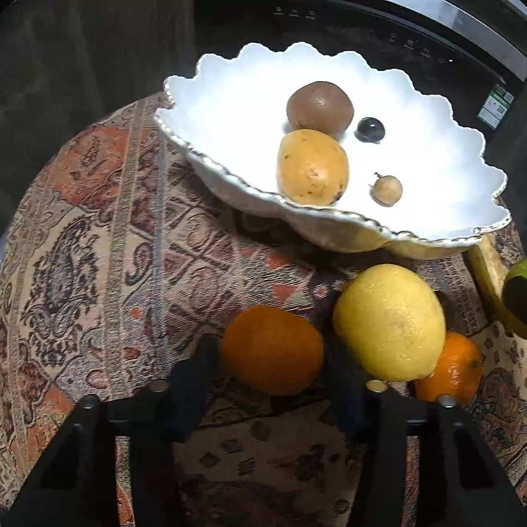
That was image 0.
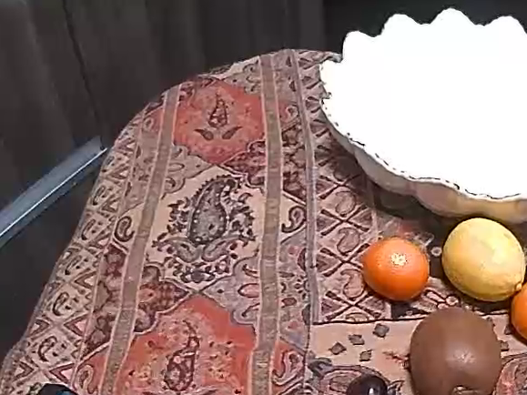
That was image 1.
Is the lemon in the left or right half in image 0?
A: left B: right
B
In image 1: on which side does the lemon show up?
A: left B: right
B
